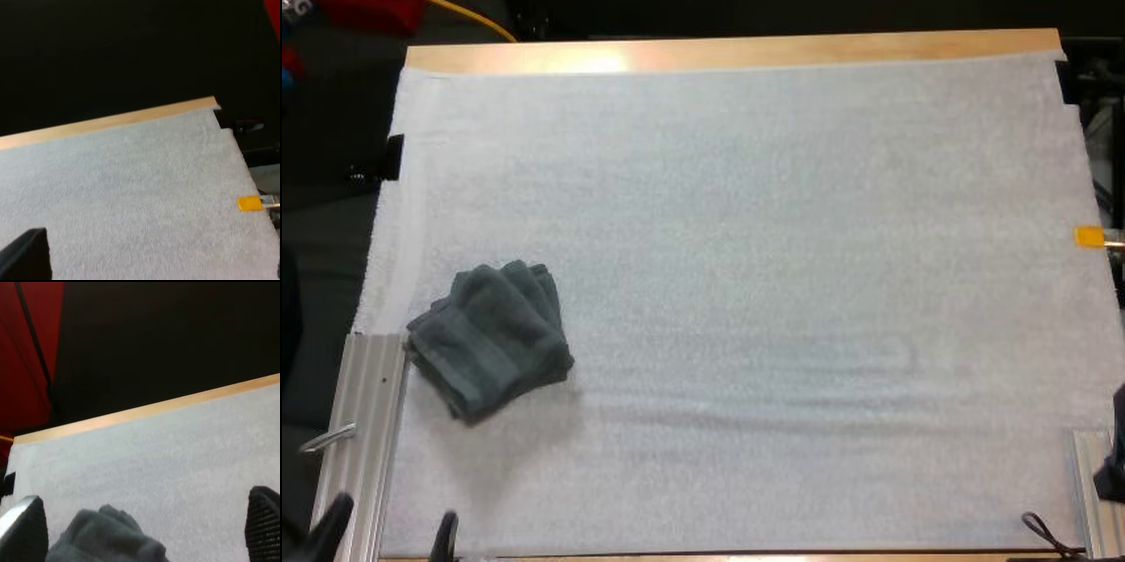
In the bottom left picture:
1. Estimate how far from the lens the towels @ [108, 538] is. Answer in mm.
about 512mm
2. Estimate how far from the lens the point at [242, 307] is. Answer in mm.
about 1388mm
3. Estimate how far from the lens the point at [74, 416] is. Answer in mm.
about 1535mm
